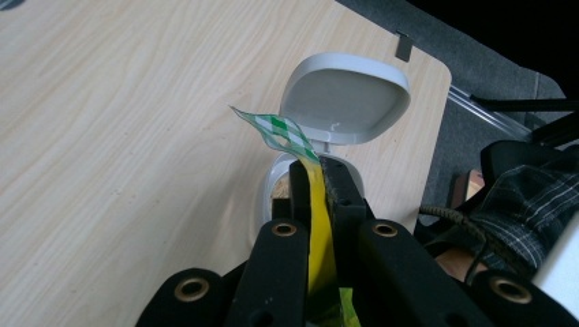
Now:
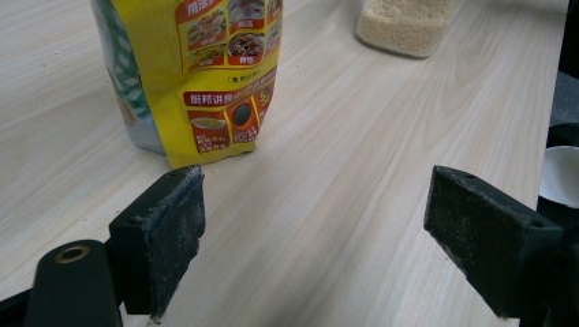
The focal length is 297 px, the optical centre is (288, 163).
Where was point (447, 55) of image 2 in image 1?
hidden
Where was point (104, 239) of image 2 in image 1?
out of view
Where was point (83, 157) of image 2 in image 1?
out of view
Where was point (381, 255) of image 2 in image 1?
out of view
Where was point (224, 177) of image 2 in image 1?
out of view
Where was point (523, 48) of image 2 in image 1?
[393, 202]
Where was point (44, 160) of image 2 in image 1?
out of view
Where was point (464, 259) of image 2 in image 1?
on the gripper
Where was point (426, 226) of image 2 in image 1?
on the gripper
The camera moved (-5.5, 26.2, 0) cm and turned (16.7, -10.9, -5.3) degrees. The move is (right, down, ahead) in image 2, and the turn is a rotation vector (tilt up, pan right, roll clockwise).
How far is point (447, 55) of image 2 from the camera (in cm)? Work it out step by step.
Same point in image 1: hidden, so can't triangulate
Depth by eye ≈ 25.7 cm
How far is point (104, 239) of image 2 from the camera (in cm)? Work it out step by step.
Same point in image 1: out of view, so can't triangulate
Depth by eye ≈ 13.1 cm
